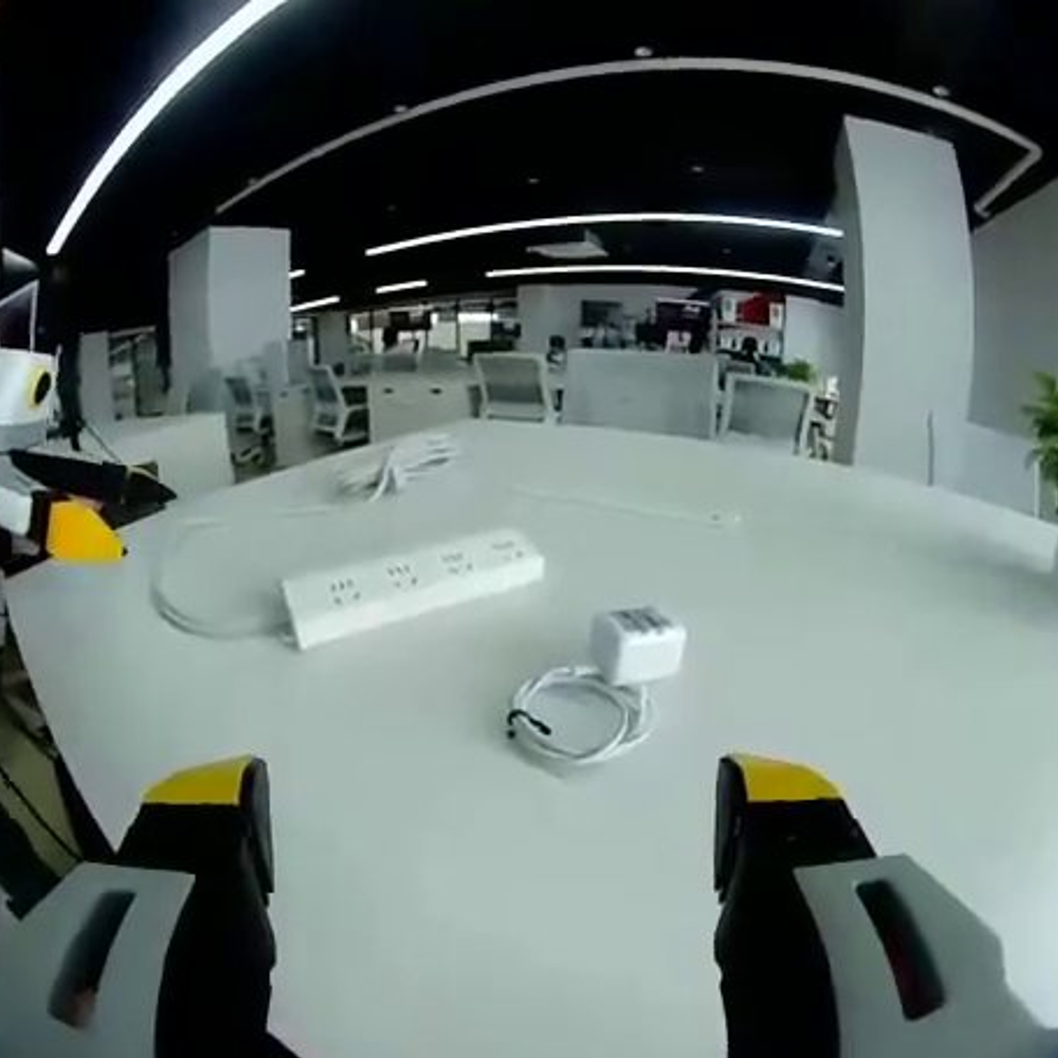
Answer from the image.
A gripper closing on the power strip needs an opening of about forty-seven millimetres.
The camera sees the white table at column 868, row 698 at a depth of two hundred thirty-seven millimetres.
Comparing the charger with the power strip, the nearer to the camera is the charger.
